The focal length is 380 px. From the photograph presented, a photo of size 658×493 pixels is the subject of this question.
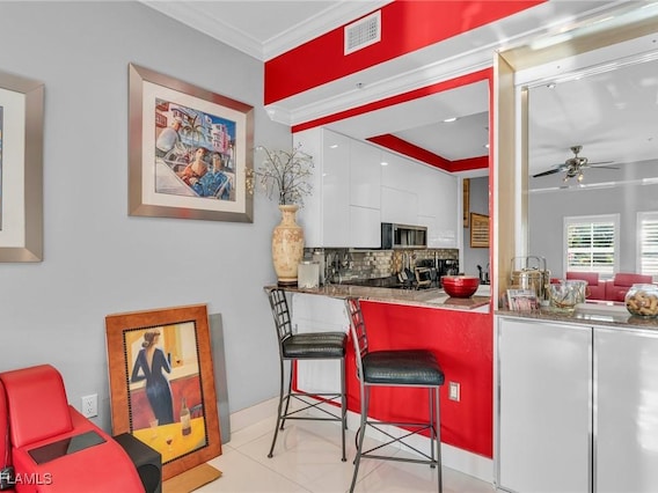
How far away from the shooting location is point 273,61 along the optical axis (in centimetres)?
306

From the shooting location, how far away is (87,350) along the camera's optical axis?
222cm

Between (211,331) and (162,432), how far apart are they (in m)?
0.69

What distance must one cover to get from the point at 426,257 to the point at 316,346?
342 centimetres

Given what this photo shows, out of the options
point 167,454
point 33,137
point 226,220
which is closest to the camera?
point 33,137

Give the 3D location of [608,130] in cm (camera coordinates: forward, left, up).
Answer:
(212, -161, 67)

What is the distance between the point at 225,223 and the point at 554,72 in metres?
2.37

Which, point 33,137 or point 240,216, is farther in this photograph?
point 240,216

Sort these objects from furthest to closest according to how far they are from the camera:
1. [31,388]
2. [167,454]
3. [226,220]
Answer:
[226,220], [167,454], [31,388]

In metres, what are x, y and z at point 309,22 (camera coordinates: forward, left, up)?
(2.68, 0.13, 1.58)

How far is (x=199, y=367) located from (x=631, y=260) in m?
2.72

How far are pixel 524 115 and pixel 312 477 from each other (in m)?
2.61

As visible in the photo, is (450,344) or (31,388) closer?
(31,388)

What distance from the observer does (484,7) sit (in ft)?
6.31

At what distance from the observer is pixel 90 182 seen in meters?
2.22

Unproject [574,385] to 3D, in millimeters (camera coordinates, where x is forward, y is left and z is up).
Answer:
(1849, -1222, -695)

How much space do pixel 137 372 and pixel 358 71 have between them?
2354 mm

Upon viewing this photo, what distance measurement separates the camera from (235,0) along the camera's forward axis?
2.48 meters

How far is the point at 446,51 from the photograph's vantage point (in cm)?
222

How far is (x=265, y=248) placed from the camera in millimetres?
3139

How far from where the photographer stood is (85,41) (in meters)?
2.20

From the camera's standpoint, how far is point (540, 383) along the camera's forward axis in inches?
76.9

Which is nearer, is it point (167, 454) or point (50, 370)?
point (50, 370)
